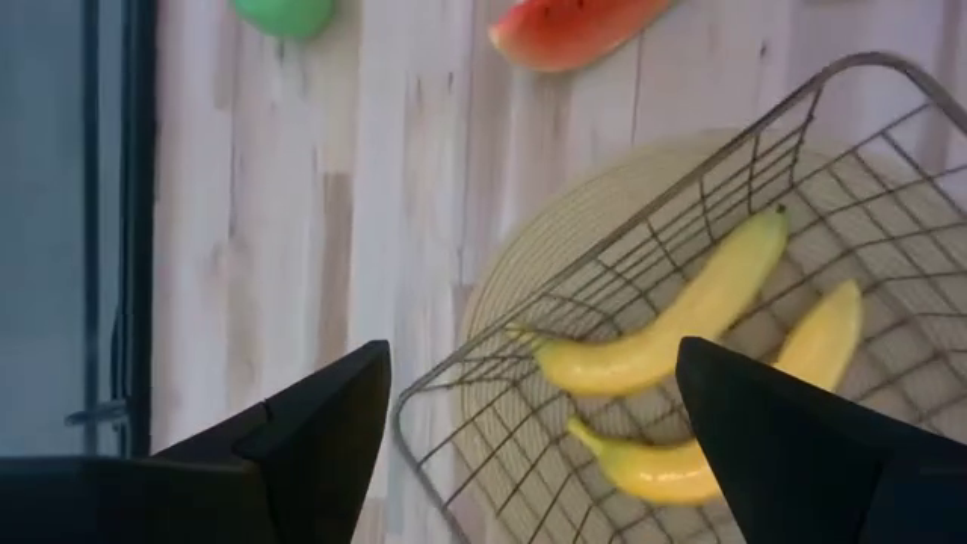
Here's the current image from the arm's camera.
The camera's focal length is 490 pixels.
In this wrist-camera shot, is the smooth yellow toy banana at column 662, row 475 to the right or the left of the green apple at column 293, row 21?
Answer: Right
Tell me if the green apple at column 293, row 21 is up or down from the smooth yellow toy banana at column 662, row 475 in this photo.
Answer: Up
